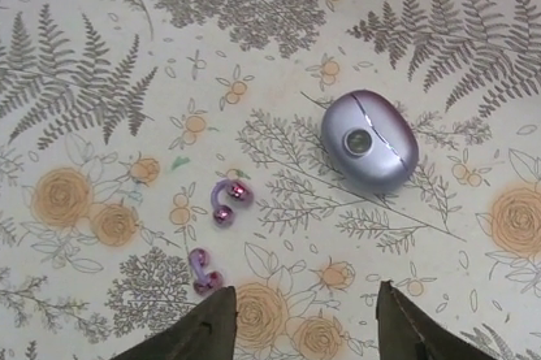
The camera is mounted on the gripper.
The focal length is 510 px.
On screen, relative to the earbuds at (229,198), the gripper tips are lower.
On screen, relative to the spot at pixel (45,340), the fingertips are higher.
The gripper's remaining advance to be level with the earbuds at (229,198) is 14.2 cm.
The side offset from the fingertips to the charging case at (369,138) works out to 3.4 cm right.
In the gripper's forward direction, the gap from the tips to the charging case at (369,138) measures 14.8 cm.
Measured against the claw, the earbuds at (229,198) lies left.
